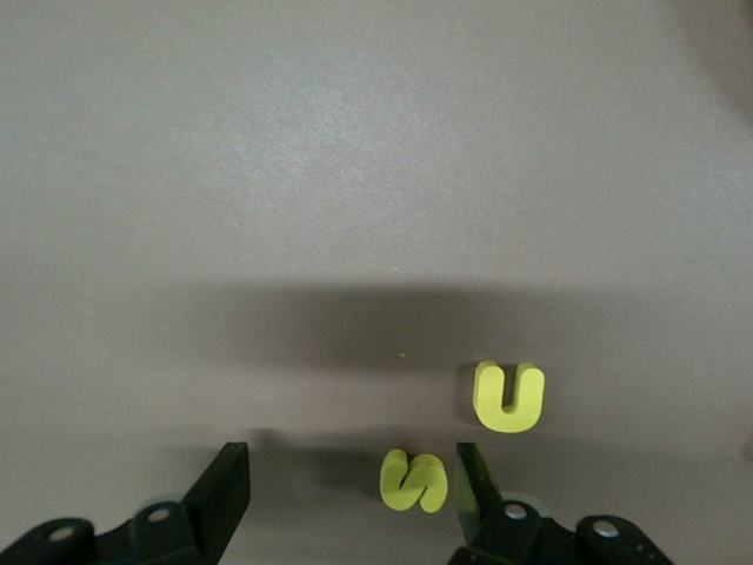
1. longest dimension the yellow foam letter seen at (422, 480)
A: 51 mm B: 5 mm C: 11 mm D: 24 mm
D
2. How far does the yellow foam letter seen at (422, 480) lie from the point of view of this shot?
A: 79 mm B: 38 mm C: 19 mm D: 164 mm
D
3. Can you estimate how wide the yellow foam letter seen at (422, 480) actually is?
17 mm.
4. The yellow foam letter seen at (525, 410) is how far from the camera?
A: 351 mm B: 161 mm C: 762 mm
B
